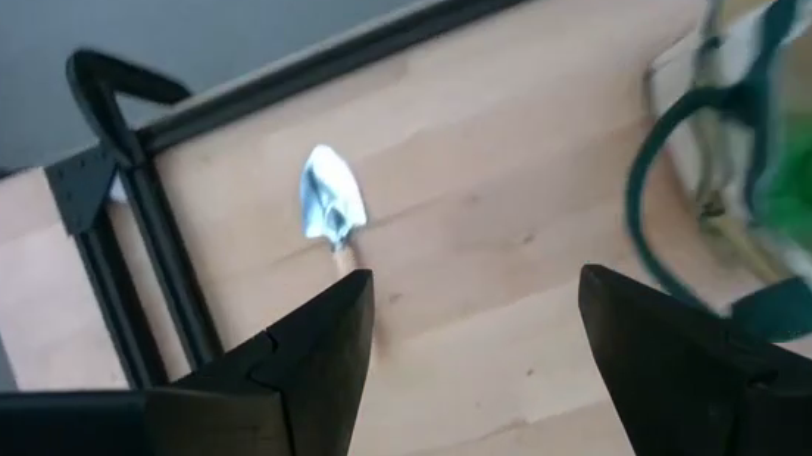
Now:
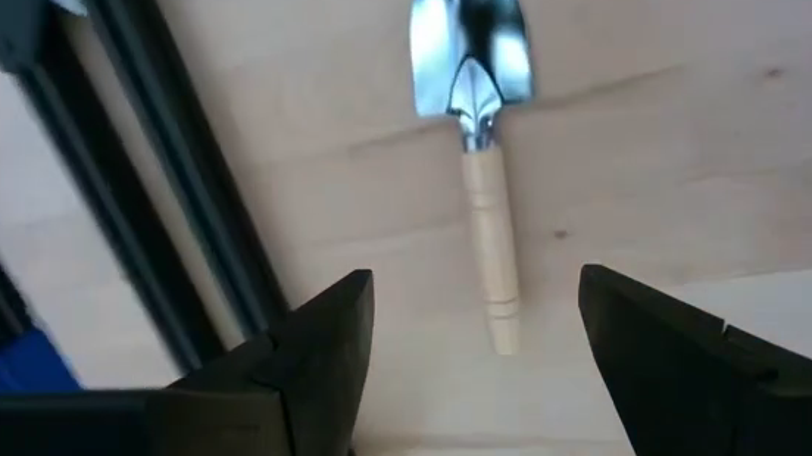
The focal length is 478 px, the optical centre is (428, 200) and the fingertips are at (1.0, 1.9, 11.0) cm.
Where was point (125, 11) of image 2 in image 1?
[150, 197]
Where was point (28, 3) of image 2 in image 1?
[97, 197]
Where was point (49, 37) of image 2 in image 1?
[101, 215]
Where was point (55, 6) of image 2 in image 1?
[108, 199]
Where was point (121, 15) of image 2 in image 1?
[147, 200]
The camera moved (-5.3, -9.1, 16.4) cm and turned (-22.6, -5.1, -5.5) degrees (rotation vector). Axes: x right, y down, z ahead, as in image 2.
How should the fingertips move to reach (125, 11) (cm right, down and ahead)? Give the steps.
Same point in image 1: (150, 197)
Lens distortion: small
With the camera's turn undone = (150, 197) rotated by (22.6, 5.1, 5.5) degrees = (193, -24)
Shift in x = 193 - 125 = 68 px
Pixels from centre = 193 - 428 = -235 px
Depth = (focal length · move right - pixels from centre · move ahead) / shift = (478 · (-5.3) - (-235) · 16.4) / 68 = (-2533.4 - (-3854)) / 68 = 1320.6 / 68 = 19.4 cm
Right of the camera ≈ -12.5 cm
Down from the camera ≈ -7.8 cm
From the fingertips = (right, down, depth) - fingertips = (-12.5, -7.8, 19.4) - (1.0, 1.9, 11.0) = (-13.5, -9.7, 8.4) cm
Between the fingers? no
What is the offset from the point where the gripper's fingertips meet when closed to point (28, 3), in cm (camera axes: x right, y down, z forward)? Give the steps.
Same point in image 1: (97, 197)
Lens distortion: small
With the camera's turn undone = (97, 197) rotated by (22.6, 5.1, 5.5) degrees = (140, -29)
Shift in x = 140 - 28 = 112 px
Pixels from centre = 140 - 428 = -288 px
Depth = (focal length · move right - pixels from centre · move ahead) / shift = (478 · (-5.3) - (-288) · 16.4) / 112 = (-2533.4 - (-4723.2)) / 112 = 2189.8 / 112 = 19.6 cm
Right of the camera ≈ -16.7 cm
Down from the camera ≈ -8.2 cm
From the fingertips = (right, down, depth) - fingertips = (-16.7, -8.2, 19.6) - (1.0, 1.9, 11.0) = (-17.7, -10.1, 8.6) cm
Between the fingers? no
